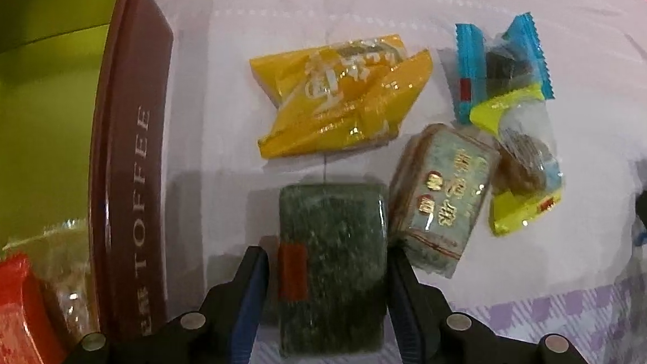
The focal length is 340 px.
**Question:** gripper aperture needed for the dark green snack at (332, 228)?
(A) 8.8 cm
(B) 14.1 cm
(C) 5.5 cm
(D) 3.5 cm
**Answer:** D

**Question:** How far is the dark green snack at (332, 228) from the yellow snack packet at (345, 95)?
(A) 8.0 cm
(B) 4.2 cm
**Answer:** B

**Question:** At what distance from the camera does the yellow snack packet at (345, 95) appear?
(A) 10.4 cm
(B) 32.5 cm
(C) 57.4 cm
(D) 18.4 cm
**Answer:** A

